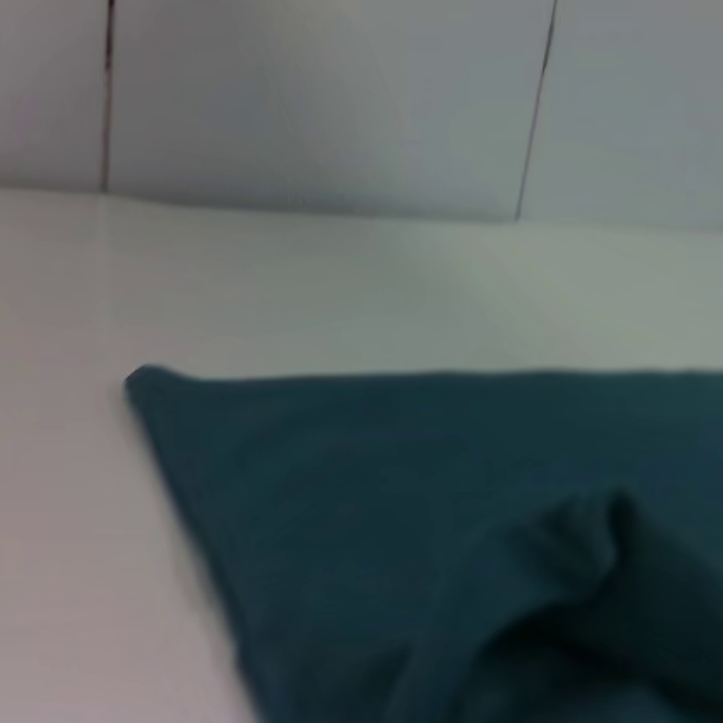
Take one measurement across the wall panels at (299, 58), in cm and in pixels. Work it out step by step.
Actual size: about 38.2 cm
Edge pixels: (115, 52), (538, 67)
Apparent size = sqrt((538 - 115)^2 + (67 - 52)^2) = 423 px
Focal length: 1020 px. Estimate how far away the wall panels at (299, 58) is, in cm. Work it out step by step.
Depth = focal length * actual size / apparent size = 1020 * 38.2 / 423 = 92.1 cm
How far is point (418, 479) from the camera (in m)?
0.471
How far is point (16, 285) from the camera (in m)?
0.636
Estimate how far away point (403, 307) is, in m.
0.716
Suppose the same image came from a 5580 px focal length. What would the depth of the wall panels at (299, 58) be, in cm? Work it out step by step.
Depth = focal length * actual size / apparent size = 5580 * 38.2 / 423 = 503.9 cm
